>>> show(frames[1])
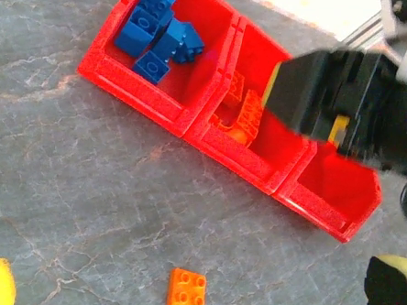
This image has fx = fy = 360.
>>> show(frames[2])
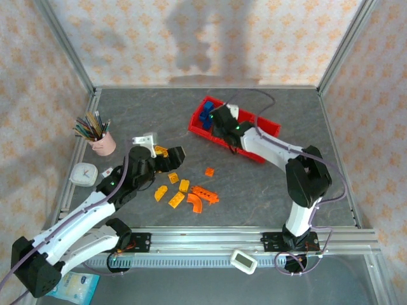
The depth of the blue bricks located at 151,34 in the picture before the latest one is 379 mm.
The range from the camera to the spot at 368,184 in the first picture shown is 452 mm.
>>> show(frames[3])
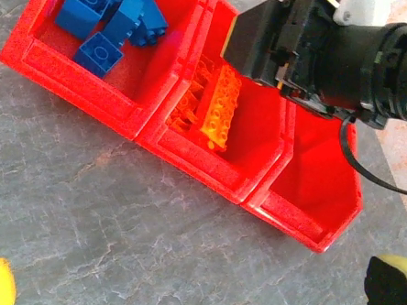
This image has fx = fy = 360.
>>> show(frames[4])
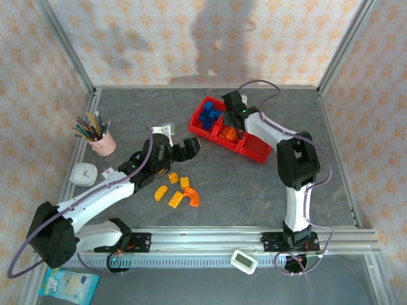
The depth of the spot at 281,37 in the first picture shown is 664 mm.
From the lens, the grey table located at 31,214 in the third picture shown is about 252 mm away.
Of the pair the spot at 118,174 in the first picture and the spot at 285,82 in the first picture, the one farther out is the spot at 118,174 in the first picture.
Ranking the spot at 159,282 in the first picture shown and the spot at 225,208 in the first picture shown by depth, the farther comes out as the spot at 225,208 in the first picture shown.
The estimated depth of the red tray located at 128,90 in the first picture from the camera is 337 mm.
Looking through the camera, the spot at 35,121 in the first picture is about 305 mm away.
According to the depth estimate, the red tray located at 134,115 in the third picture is 289 mm from the camera.
